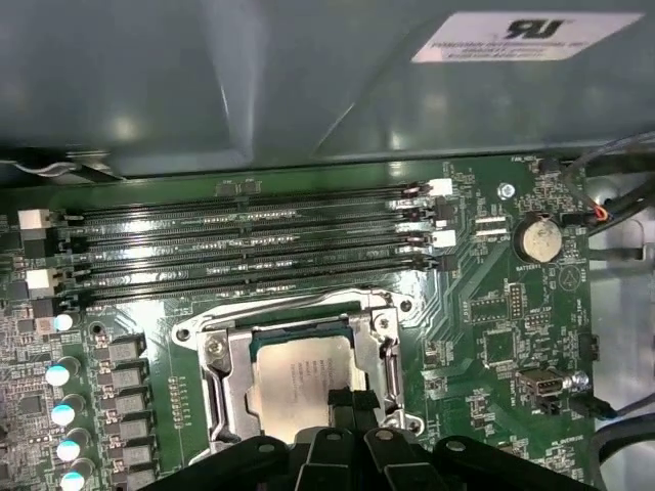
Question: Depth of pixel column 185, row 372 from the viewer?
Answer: roughly 16.6 cm

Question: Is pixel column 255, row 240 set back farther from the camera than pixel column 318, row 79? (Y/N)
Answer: Y

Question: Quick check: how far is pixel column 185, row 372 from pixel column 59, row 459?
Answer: roughly 5.9 cm

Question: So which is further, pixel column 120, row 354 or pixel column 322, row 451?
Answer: pixel column 120, row 354

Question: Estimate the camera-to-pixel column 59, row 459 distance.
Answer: roughly 15.9 cm

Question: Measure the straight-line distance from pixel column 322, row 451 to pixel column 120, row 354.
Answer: roughly 9.5 cm

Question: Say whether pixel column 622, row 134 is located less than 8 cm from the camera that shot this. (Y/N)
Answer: N

